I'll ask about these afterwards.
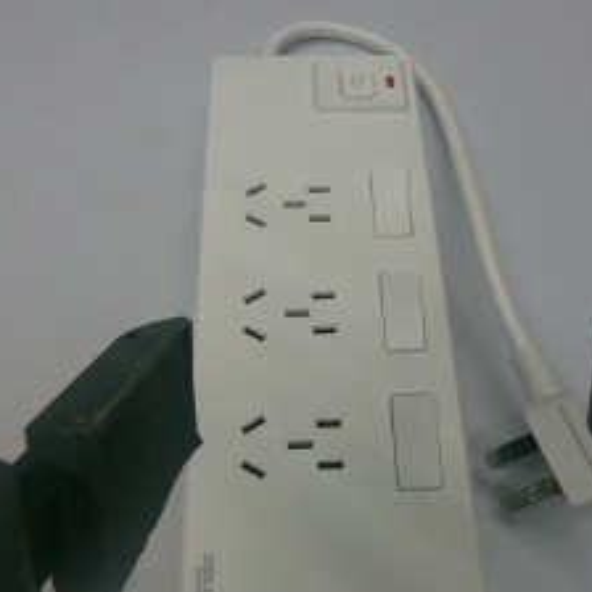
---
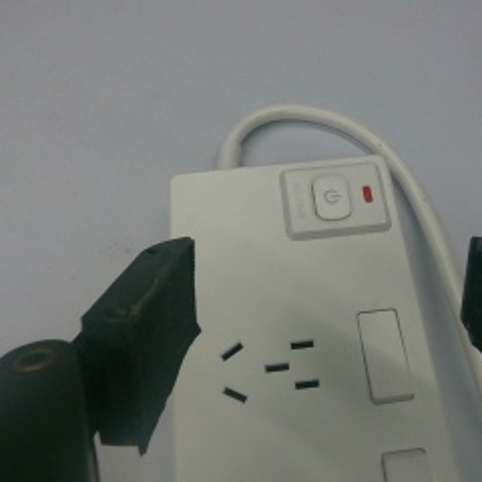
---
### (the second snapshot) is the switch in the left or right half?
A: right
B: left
A

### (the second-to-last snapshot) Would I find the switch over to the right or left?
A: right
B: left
A

